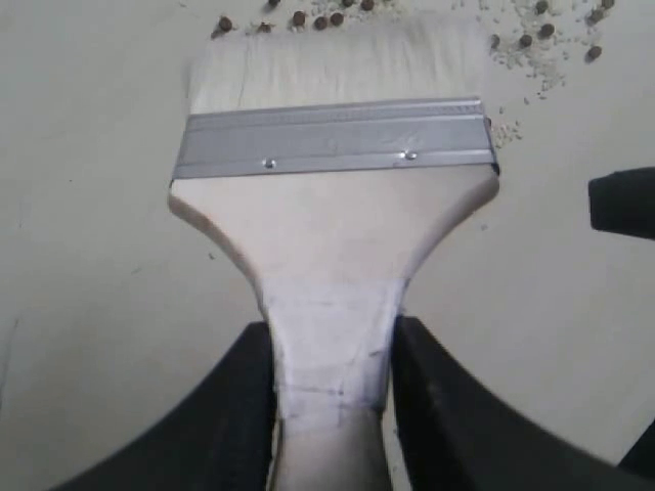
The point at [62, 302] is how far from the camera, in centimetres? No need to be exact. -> 30 centimetres.
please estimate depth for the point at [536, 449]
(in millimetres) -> 63 millimetres.
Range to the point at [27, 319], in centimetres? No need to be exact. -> 30 centimetres.
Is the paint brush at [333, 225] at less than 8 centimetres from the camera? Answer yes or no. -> No.
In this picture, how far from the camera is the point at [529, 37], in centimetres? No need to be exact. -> 32 centimetres.
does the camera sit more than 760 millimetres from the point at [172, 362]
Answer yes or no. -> No.
